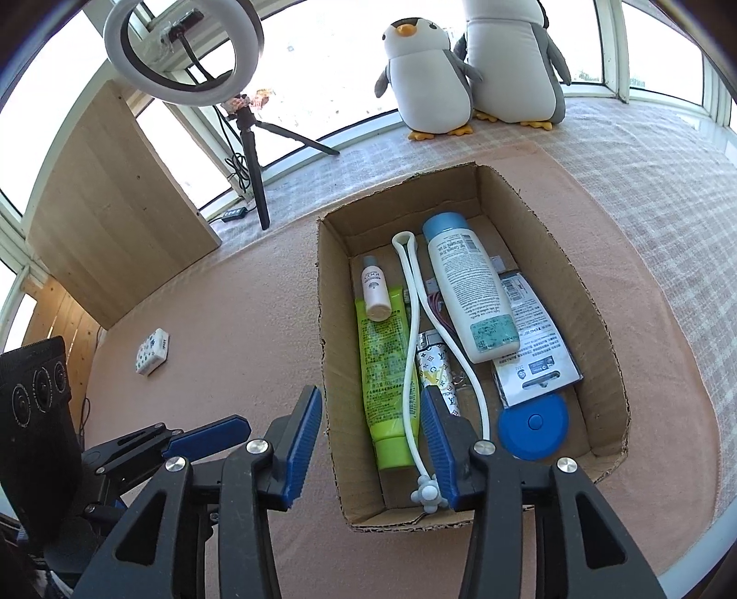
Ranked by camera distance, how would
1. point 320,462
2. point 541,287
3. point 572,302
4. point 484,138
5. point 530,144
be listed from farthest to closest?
point 484,138 > point 530,144 > point 320,462 > point 541,287 > point 572,302

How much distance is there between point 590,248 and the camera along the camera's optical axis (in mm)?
209

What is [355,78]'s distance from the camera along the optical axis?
372 mm

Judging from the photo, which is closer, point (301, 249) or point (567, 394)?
point (567, 394)

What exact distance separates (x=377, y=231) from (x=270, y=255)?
171 mm

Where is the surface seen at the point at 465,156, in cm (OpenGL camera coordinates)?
(13.3, 22.9, -33.5)

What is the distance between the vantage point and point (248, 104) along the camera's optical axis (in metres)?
0.301

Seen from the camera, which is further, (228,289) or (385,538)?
(228,289)

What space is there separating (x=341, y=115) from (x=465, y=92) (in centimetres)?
23.9

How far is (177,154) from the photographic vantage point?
1.288ft

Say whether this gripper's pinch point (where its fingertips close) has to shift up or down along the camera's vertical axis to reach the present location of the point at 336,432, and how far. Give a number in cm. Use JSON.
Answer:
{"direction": "down", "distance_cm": 3.1}

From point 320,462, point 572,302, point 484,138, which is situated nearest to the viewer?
point 572,302

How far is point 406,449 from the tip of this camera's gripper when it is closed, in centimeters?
6.2

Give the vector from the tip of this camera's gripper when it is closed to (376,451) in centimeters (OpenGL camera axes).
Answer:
(0.3, -5.0, -4.5)

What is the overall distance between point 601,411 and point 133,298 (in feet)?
2.683

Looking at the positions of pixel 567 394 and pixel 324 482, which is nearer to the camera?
pixel 567 394

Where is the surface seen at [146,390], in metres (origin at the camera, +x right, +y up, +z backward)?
(-0.371, -0.117, -0.356)

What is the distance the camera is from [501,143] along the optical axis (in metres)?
0.327

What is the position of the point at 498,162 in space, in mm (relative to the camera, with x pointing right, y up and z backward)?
(169, 207, -306)

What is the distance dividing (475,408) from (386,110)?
20.67 inches

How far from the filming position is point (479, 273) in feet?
0.645

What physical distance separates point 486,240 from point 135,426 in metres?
0.569

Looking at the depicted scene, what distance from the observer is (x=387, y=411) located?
18.6 centimetres

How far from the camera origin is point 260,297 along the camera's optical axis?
13.17 inches

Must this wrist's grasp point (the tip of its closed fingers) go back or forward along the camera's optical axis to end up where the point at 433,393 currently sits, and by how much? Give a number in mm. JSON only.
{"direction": "back", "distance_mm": 18}

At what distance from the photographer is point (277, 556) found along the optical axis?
0.179m

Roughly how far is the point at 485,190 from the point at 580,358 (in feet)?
0.576
